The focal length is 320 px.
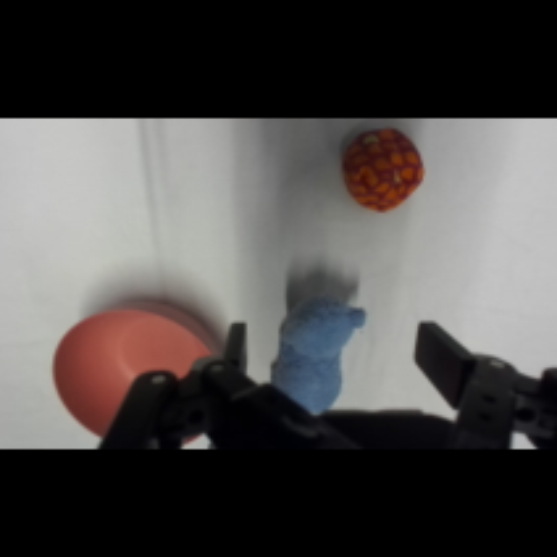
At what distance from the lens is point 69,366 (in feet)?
1.064

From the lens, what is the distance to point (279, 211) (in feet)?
1.034

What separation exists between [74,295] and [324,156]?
0.302 metres

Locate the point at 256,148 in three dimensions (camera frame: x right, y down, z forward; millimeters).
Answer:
(-21, -120, 296)

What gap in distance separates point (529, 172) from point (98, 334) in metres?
0.458

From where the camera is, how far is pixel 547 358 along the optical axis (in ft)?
1.208

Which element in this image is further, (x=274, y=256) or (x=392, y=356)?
(x=392, y=356)

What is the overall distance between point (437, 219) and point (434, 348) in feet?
0.729

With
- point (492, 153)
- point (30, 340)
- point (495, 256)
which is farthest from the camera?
point (30, 340)

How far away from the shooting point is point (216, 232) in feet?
1.059

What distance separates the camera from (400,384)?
1.255 ft

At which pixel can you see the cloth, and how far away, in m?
(316, 350), 0.292 m

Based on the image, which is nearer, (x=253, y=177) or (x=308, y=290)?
(x=253, y=177)

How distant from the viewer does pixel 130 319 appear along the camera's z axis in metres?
0.351

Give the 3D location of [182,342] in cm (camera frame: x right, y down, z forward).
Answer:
(-11.2, 7.5, 36.7)

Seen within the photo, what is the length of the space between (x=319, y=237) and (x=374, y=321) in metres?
0.116

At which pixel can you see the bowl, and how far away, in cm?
(119, 371), 37.4 cm

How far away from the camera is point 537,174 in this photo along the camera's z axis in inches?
11.88

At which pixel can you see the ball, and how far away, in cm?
(382, 169), 25.6 cm

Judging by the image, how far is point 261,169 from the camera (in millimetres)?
302
